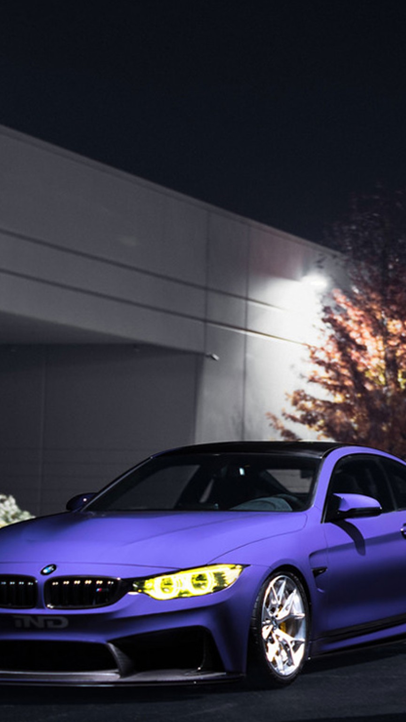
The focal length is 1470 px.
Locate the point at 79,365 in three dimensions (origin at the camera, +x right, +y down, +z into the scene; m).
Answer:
(-2.90, 0.10, 34.45)

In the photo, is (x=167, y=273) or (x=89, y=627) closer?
(x=89, y=627)

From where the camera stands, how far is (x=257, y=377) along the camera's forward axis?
34624 mm

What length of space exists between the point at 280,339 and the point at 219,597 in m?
27.6

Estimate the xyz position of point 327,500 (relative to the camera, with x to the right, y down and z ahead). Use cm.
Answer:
(79, 88, 929)

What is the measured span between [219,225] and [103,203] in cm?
396

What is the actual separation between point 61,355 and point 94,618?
27422 millimetres

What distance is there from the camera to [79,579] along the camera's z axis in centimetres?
772

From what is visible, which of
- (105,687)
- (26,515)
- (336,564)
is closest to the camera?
(105,687)

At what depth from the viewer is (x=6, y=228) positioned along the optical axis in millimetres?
28289

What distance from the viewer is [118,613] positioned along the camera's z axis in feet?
24.8

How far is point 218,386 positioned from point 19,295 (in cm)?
664

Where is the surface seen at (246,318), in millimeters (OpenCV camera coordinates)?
(1026, -1000, 34387)

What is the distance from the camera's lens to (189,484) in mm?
9829

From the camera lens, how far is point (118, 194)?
31.1m

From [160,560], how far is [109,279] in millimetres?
23060

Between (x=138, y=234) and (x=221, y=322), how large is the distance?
132 inches

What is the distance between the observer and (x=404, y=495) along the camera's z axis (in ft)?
34.2

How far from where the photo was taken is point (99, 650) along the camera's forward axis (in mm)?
7496

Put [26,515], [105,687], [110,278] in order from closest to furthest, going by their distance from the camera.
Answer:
1. [105,687]
2. [26,515]
3. [110,278]

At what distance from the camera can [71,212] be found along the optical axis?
2983cm

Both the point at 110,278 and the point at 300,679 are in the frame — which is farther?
the point at 110,278

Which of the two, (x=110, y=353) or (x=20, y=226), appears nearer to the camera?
(x=20, y=226)
